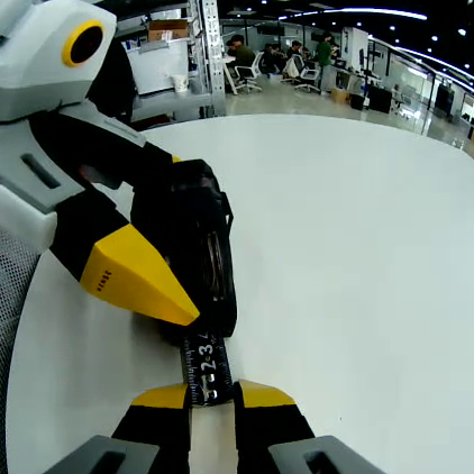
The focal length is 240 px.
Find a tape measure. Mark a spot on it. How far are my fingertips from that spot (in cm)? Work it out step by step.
Where the fingertips would meet: at (213, 380), depth ≈ 12.5 cm
Tape measure: at (206, 368), depth ≈ 11.4 cm
Ahead = object depth - fingertip depth = 11.4 - 12.5 = -1.1 cm
Right of the fingertips ≈ -0.4 cm
Down from the fingertips ≈ -1.2 cm
Straight-line distance = √(ahead² + right² + down²) = √((-1.1)² + (-0.4)² + (-1.2)²) = 1.7 cm
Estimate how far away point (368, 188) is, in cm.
22.0
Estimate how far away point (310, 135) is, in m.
0.314
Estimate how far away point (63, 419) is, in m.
0.113
